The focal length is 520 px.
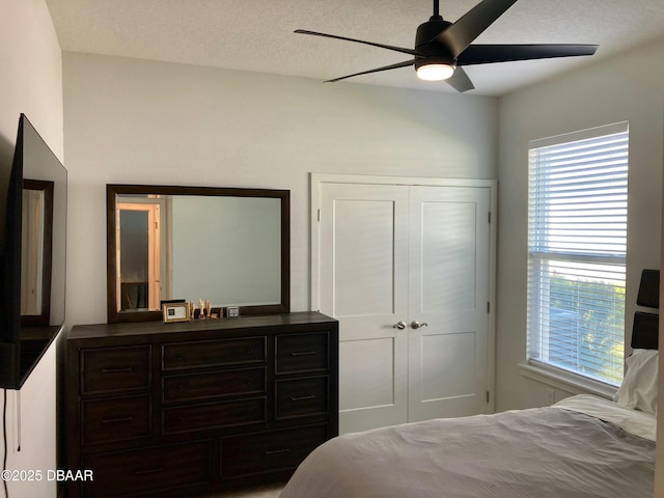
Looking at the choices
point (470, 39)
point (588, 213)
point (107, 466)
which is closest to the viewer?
point (470, 39)

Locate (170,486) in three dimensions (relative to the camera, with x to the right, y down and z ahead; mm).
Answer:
(-943, 1386, 3041)

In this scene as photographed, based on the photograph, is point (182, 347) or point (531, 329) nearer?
point (182, 347)

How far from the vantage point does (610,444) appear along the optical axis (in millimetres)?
2270

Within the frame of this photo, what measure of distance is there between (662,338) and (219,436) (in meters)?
2.87

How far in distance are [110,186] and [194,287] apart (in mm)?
829

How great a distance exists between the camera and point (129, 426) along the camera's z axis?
295cm

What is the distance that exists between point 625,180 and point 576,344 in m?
1.16

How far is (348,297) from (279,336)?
32.0 inches

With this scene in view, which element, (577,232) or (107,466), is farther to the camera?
(577,232)

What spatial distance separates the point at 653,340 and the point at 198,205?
286cm

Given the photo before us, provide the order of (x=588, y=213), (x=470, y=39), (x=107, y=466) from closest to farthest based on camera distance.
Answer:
1. (x=470, y=39)
2. (x=107, y=466)
3. (x=588, y=213)

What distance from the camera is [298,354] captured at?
10.8 ft

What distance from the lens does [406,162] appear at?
4.04 metres

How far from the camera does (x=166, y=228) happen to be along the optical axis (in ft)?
11.1

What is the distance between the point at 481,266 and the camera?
4.31m

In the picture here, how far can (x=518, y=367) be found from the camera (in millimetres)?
4109

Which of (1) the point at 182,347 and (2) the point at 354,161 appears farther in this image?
(2) the point at 354,161

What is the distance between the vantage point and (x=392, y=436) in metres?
2.33

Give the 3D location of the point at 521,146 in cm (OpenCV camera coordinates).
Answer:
(148, -80, 408)

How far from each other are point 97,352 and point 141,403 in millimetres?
388

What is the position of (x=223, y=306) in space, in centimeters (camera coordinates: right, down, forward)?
(-73, 39, 352)

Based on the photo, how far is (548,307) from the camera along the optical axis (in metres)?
3.86
